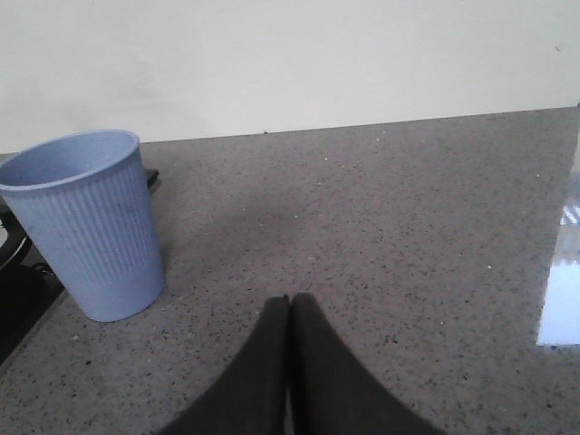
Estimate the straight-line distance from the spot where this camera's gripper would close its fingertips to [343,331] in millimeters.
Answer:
150

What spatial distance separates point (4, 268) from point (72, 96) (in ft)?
0.964

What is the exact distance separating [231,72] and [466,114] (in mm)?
281

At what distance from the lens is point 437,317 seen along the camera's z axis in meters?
0.260

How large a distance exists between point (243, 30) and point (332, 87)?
0.120m

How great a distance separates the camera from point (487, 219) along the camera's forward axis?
338 mm

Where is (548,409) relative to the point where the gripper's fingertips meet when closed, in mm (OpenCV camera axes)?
(115, 60, 86)

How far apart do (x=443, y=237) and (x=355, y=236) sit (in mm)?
64

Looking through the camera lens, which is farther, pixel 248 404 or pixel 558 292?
pixel 558 292

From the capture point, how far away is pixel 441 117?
1.724 feet

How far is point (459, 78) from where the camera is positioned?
501mm

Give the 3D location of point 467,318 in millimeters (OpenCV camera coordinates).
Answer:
(100, 63, 256)

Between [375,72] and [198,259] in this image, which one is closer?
[198,259]

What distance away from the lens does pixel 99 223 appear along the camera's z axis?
0.815 ft

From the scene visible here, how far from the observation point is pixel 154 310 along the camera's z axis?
296 millimetres

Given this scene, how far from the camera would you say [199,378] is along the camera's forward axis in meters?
0.244

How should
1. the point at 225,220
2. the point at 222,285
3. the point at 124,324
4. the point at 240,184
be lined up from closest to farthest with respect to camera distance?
the point at 124,324, the point at 222,285, the point at 225,220, the point at 240,184

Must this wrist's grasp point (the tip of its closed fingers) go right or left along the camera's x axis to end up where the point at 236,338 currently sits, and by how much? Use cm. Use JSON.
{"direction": "left", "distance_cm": 3.5}

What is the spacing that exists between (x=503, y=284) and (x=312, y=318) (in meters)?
0.220

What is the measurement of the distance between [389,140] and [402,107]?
0.062 metres

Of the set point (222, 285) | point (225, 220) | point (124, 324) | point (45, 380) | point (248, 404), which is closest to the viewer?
point (248, 404)

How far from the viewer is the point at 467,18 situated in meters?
0.469

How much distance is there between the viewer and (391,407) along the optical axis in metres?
0.067

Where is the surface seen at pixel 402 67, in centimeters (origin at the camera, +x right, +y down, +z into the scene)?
(12.3, -15.9, 50.3)

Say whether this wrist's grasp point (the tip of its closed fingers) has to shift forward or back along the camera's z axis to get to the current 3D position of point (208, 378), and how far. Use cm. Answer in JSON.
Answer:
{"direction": "forward", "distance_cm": 12.6}

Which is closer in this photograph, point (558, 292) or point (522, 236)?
point (558, 292)

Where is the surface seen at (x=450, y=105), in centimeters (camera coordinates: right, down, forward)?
(18.3, -11.9, 51.7)
